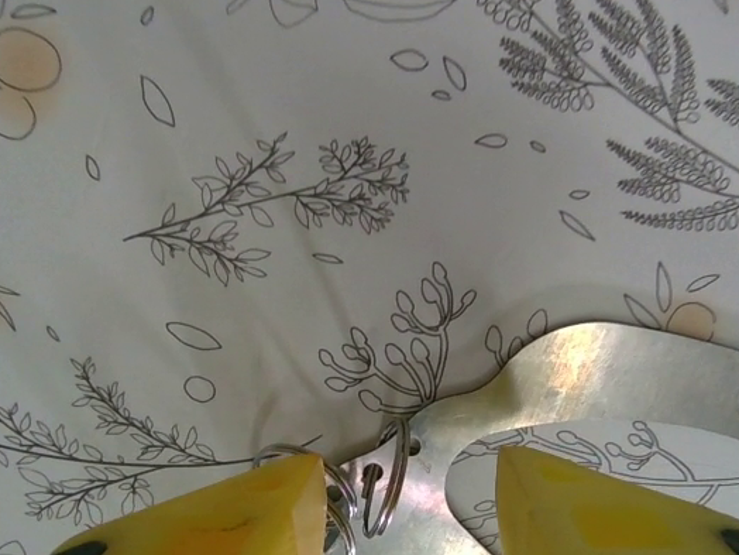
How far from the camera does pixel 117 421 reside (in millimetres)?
117

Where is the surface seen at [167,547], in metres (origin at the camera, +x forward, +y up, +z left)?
(0.069, -0.033, 0.025)

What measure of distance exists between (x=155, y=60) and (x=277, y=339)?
0.057 meters

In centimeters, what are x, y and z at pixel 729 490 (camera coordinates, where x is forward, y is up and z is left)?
(11.8, -4.8, -8.1)

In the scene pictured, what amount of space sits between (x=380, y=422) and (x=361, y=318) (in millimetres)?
23

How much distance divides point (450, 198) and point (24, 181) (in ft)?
0.267

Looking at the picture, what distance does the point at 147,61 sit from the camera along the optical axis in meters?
0.103

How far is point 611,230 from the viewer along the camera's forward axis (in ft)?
0.352

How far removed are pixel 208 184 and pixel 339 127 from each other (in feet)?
0.090

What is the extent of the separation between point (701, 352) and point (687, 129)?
0.046 meters

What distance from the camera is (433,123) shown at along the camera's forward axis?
10.4 centimetres

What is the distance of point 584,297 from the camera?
11.0 centimetres

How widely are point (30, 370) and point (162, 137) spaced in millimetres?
55

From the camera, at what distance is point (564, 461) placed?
0.267 ft

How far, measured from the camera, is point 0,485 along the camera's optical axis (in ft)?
0.394

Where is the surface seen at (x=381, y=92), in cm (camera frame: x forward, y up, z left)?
(10.3, 3.5, -0.2)

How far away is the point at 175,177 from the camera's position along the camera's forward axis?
0.351 ft

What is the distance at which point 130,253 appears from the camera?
11.0 centimetres
